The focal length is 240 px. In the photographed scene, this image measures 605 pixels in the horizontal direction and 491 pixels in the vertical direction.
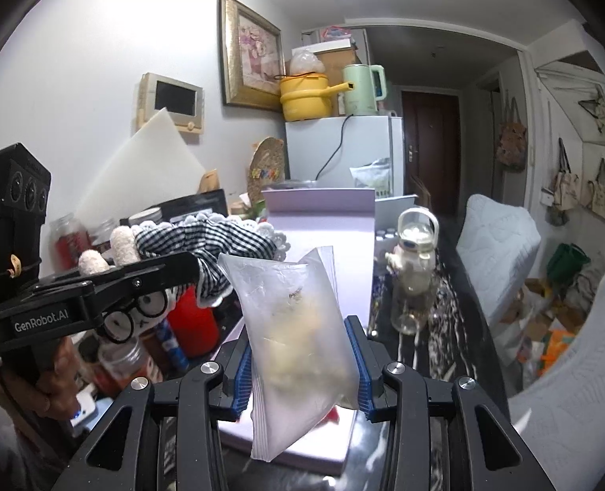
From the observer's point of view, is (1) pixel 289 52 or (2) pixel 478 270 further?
(1) pixel 289 52

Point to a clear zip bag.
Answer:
(296, 335)

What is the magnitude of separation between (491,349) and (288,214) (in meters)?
0.499

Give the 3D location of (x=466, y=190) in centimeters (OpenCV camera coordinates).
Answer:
(245.5, -85.7, 301.4)

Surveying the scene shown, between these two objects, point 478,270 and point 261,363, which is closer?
point 261,363

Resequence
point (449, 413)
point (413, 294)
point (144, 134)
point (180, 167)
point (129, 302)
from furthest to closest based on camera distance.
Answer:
point (180, 167) > point (144, 134) > point (413, 294) > point (129, 302) > point (449, 413)

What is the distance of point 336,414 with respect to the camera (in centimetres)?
27.4

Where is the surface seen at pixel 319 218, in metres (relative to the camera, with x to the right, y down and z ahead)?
(0.034, -0.053, 0.482)

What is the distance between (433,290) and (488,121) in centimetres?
312.5

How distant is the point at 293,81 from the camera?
0.859m

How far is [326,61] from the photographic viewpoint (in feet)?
3.125

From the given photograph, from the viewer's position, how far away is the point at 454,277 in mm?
570

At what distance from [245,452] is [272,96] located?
1.171 metres

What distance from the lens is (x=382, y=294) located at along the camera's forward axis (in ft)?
1.782

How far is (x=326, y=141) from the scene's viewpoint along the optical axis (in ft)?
3.196

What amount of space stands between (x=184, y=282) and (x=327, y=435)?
277 millimetres

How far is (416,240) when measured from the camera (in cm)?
46.1

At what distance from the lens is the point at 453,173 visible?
313.0 cm
